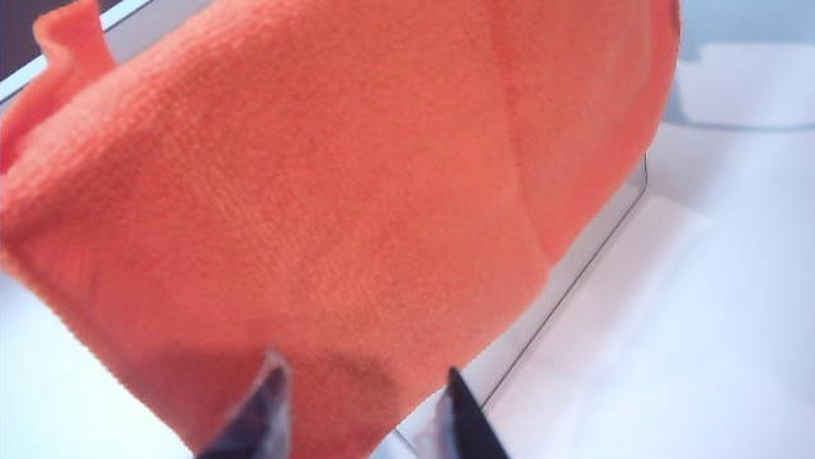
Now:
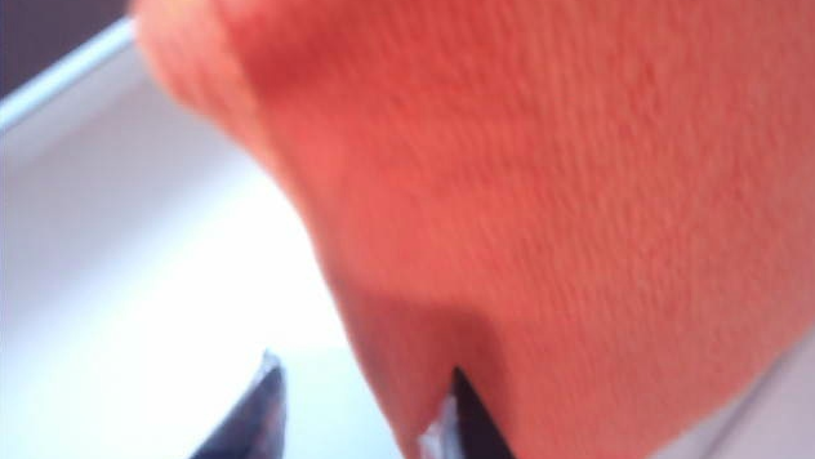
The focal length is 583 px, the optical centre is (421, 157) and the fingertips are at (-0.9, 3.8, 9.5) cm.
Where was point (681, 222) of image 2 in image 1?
[348, 270]
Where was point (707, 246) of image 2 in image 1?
[376, 281]
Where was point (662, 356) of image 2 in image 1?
[375, 351]
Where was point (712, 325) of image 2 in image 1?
[405, 327]
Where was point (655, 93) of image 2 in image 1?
[299, 203]
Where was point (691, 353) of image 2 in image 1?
[398, 347]
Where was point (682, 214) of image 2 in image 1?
[347, 265]
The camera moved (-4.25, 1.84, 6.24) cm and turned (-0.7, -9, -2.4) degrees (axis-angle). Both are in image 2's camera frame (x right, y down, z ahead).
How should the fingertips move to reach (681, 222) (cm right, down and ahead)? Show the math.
In image 1: (348, 270)
Lens distortion: small
With the camera's turn undone = (348, 270) rotated by (0.7, 9, 2.4) degrees = (436, 261)
Shift in x = 436 − 681 = -245 px
Pixels from centre = 436 − 421 = 15 px
Depth = (focal length × move right − pixels from centre × move ahead) ÷ shift = (583 × (-4.25) − 15 × 6.24) ÷ (-245) = (-2477.75 − 93.6) ÷ (-245) = -2571.35 ÷ (-245) = 10.5 cm
Right of the camera = (x − centre x) × depth ÷ focal length = (681 − 421) × 10.5 ÷ 583 = 4.7 cm
Down from the camera = (y − centre y) × depth ÷ focal length = (222 − 157) × 10.5 ÷ 583 = 1.2 cm
From the fingertips = (right, down, depth) − fingertips = (4.7, 1.2, 10.5) − (-0.9, 3.8, 9.5) = (5.6, -2.6, 1.0) cm
Between the fingers? no
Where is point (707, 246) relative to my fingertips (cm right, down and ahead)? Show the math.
In image 1: (376, 281)
Lens distortion: small
With the camera's turn undone = (376, 281) rotated by (0.7, 9, 2.4) degrees = (463, 273)
Shift in x = 463 − 707 = -244 px
Pixels from centre = 463 − 421 = 42 px
Depth = (focal length × move right − pixels from centre × move ahead) ÷ shift = (583 × (-4.25) − 42 × 6.24) ÷ (-244) = (-2477.75 − 262.08) ÷ (-244) = -2739.83 ÷ (-244) = 11.2 cm
Right of the camera = (x − centre x) × depth ÷ focal length = (707 − 421) × 11.2 ÷ 583 = 5.5 cm
Down from the camera = (y − centre y) × depth ÷ focal length = (246 − 157) × 11.2 ÷ 583 = 1.7 cm
From the fingertips = (right, down, depth) − fingertips = (5.5, 1.7, 11.2) − (-0.9, 3.8, 9.5) = (6.4, -2.1, 1.7) cm
Between the fingers? no
